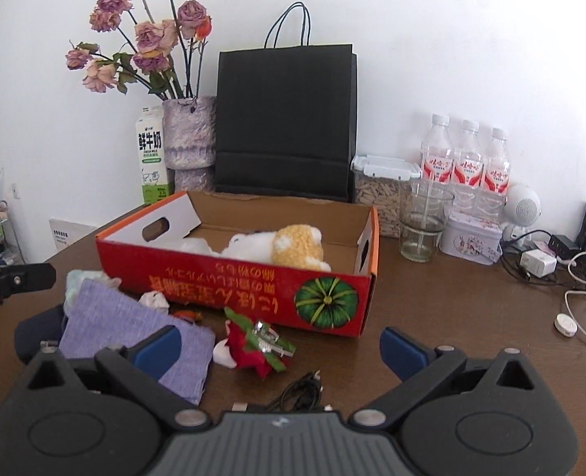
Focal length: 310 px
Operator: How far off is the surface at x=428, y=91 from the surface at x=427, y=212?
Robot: Approximately 25.9 centimeters
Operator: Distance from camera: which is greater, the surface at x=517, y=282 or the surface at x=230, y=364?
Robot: The surface at x=517, y=282
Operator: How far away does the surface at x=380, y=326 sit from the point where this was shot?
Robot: Approximately 31.5 centimeters
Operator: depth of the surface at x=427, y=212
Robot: Approximately 42.5 centimeters
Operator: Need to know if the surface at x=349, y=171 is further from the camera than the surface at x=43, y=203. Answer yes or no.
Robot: No
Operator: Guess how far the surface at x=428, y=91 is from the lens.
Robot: Approximately 49.4 centimeters
